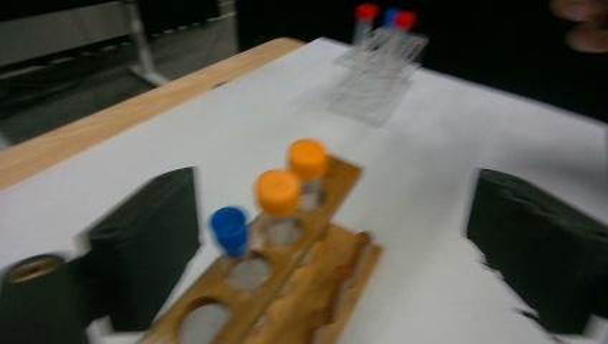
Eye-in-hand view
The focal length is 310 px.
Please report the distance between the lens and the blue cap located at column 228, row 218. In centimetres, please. About 13cm.
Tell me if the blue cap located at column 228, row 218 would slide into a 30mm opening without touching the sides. Yep.
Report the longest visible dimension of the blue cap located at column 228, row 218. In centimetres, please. About 2cm.
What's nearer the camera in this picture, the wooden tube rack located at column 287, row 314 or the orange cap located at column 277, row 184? The orange cap.
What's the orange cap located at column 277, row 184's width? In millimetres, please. About 19mm.
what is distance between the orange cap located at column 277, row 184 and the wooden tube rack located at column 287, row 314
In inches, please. About 4in.
